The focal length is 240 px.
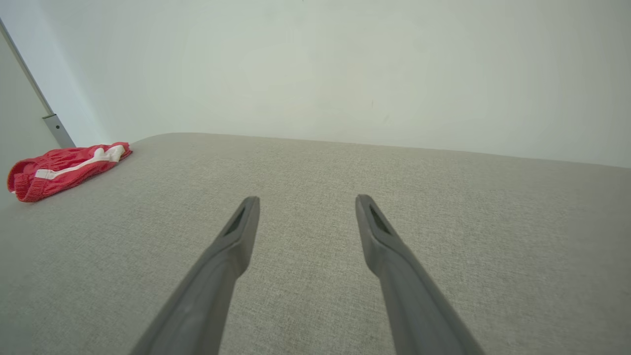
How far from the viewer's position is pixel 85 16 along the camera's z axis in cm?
69.9

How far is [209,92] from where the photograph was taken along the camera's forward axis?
2.250ft

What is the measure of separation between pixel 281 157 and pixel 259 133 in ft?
1.16

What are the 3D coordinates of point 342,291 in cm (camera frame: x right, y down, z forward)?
(2.0, 7.4, 18.5)

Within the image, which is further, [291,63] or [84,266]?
[291,63]

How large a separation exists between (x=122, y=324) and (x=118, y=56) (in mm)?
904

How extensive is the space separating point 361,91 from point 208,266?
0.54m

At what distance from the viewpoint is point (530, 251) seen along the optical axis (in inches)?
7.74

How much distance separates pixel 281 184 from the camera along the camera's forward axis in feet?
1.02

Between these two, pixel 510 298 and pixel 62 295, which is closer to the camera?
pixel 510 298

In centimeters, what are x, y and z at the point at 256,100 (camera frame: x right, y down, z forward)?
(-15.9, -25.3, 64.6)

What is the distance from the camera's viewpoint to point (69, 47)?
794 mm

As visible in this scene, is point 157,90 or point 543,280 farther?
point 157,90

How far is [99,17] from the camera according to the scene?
2.244 feet

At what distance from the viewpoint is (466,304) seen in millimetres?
168

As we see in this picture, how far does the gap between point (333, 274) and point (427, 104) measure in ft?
1.49

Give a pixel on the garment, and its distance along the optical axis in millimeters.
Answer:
[64, 165], 398 millimeters

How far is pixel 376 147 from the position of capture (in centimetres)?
41.1
